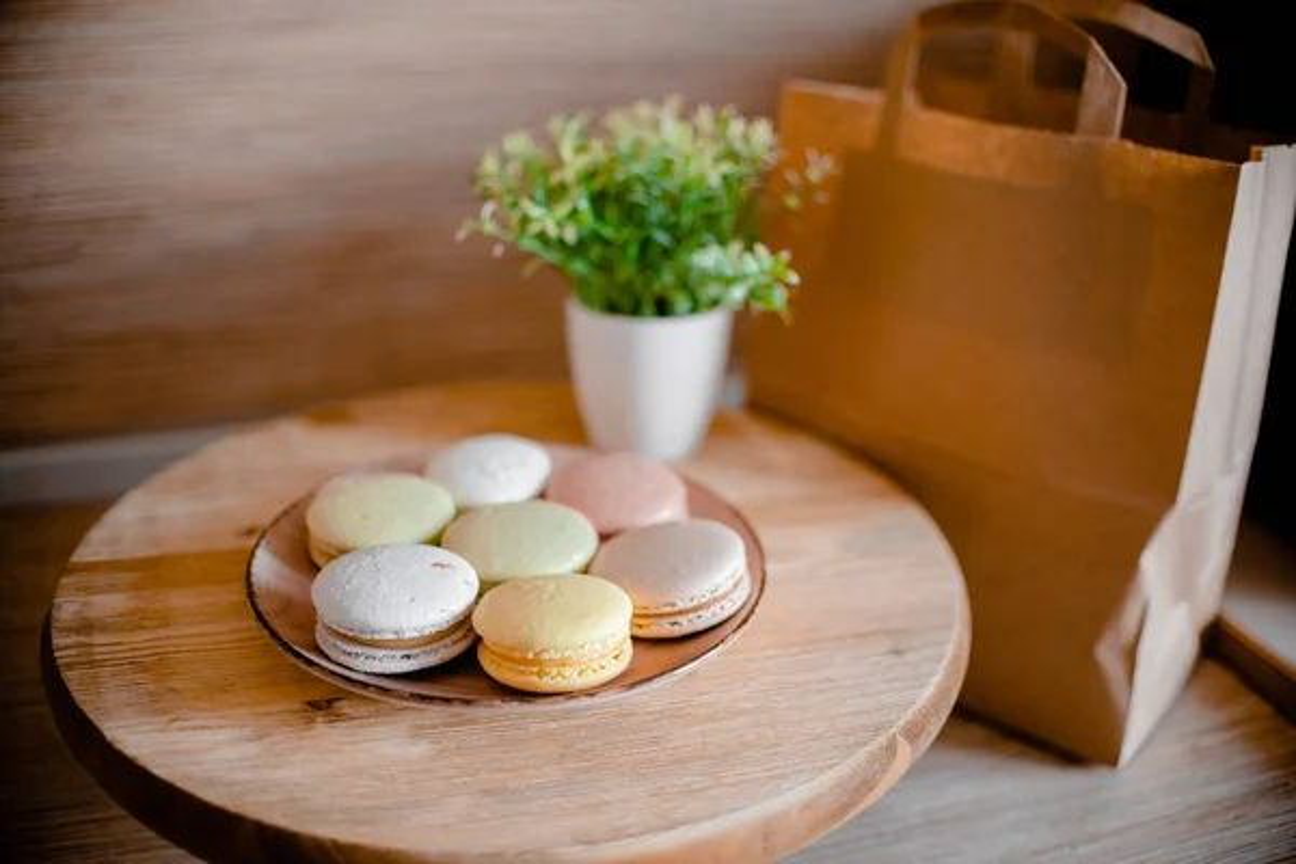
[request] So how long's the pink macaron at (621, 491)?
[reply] 48 mm
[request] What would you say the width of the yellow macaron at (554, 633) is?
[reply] 44 mm
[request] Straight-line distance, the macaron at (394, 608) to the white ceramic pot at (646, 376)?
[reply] 167 mm
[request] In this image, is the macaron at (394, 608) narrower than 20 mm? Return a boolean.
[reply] False
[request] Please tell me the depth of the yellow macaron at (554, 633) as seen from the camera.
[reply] 536 mm
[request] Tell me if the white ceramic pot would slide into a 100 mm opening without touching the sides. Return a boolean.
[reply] True
